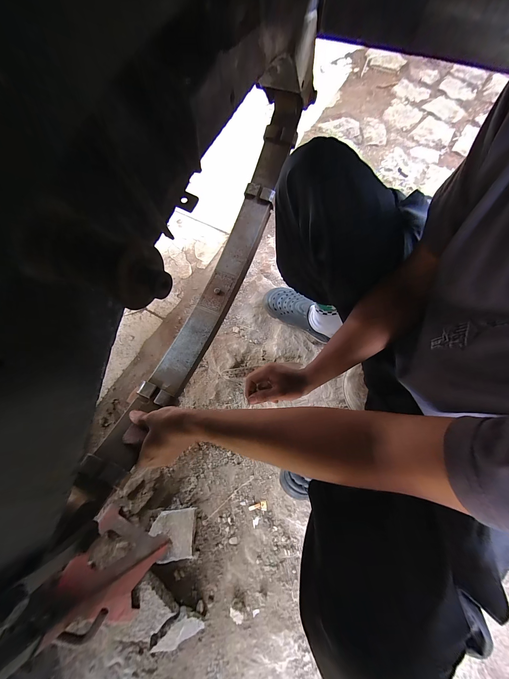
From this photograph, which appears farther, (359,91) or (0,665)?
(359,91)

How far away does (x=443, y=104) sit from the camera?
1059 mm

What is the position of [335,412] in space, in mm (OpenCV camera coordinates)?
(100, 89, 293)

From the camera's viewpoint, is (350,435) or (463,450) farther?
(350,435)

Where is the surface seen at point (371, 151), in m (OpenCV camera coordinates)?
(0.494, -0.793, 1.003)

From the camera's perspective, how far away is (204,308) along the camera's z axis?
20.65 inches

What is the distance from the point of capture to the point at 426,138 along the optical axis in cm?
99.0

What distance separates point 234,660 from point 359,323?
78.5cm

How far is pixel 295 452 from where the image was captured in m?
0.28

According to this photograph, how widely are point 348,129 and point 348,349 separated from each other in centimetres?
112.5

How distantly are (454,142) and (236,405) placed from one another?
1354mm

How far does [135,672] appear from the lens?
0.52 meters

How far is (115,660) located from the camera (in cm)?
52.4

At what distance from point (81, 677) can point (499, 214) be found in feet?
3.50

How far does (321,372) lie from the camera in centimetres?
44.9

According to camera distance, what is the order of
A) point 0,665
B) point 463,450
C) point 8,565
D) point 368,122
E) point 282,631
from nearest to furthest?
point 463,450 → point 8,565 → point 0,665 → point 282,631 → point 368,122

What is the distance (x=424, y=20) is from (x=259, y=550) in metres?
1.10

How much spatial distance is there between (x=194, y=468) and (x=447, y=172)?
4.499 feet

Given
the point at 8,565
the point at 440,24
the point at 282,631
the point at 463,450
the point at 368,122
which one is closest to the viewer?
the point at 463,450

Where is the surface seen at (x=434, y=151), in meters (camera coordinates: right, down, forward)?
(0.736, -0.768, 0.973)

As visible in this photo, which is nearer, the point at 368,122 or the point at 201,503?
the point at 201,503

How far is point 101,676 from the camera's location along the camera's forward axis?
513 millimetres

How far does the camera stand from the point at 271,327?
762 millimetres
